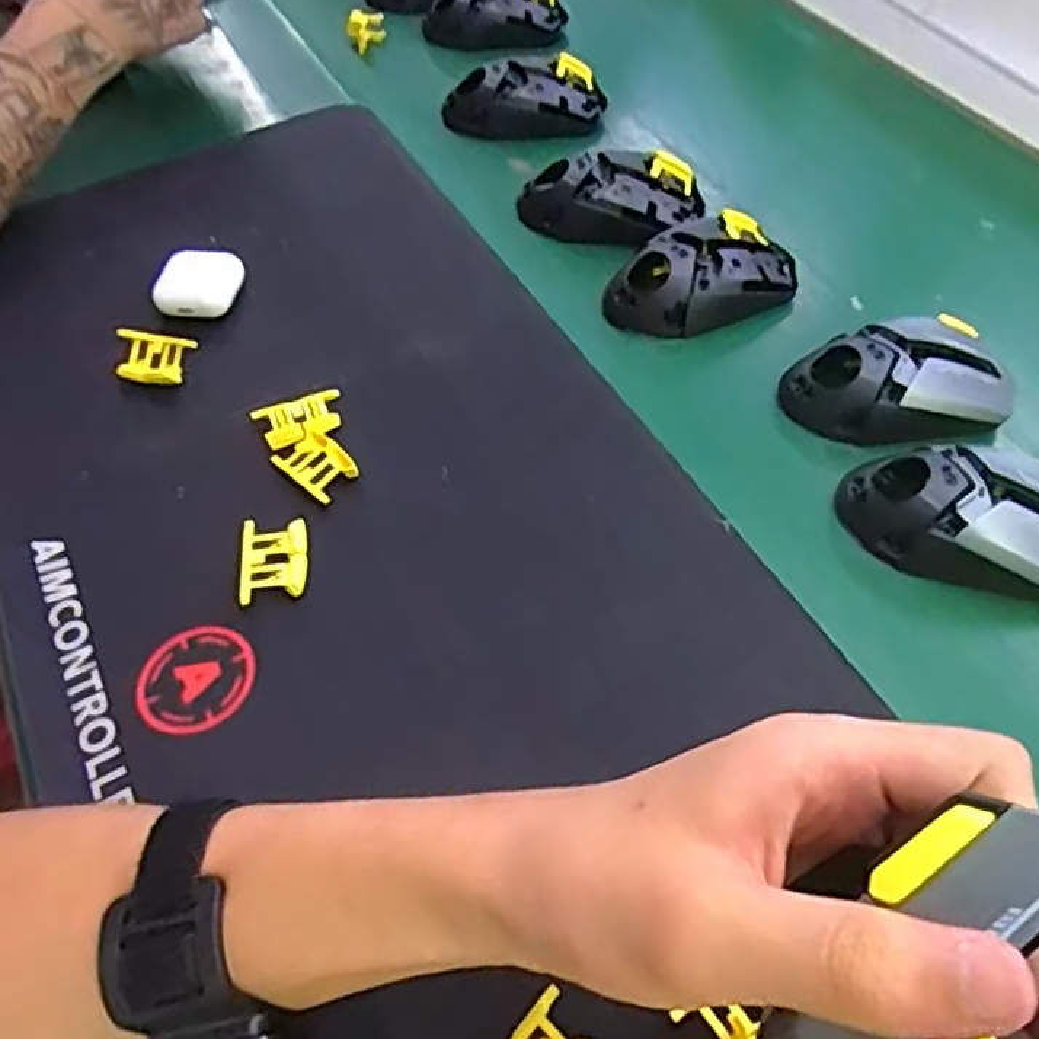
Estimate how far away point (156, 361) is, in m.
0.464
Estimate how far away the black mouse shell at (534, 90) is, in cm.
64.1
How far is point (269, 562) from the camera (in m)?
0.385
